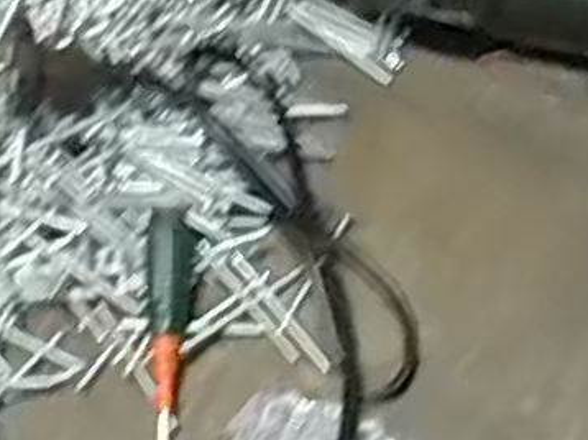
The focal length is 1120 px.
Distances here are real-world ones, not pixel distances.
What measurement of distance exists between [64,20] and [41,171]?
0.064 meters

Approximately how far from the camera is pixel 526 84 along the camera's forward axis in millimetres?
464

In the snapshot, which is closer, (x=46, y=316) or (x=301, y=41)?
(x=46, y=316)

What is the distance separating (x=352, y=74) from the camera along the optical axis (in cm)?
46.8

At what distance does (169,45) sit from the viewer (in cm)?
44.6

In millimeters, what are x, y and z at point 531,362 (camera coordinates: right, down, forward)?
(89, 53, 416)

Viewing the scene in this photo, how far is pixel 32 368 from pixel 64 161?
0.262 ft

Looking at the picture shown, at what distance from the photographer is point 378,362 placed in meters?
0.414

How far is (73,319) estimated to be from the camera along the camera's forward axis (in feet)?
1.405

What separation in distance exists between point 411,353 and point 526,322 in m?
0.046

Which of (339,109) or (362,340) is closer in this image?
(362,340)

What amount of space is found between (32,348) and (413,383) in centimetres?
14.2

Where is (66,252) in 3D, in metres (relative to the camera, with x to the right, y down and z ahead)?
(-0.085, 0.012, 0.423)

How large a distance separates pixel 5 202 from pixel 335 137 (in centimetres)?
13.3

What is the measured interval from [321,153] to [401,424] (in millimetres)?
116

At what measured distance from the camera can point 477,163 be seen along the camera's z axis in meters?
0.447

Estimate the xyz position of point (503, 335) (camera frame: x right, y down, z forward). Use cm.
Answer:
(7.9, 4.4, 41.9)

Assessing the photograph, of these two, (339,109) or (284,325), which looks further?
(339,109)

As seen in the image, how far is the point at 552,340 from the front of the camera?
420 mm

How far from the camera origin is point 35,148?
42.4 cm

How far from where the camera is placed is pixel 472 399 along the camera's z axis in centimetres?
41.0
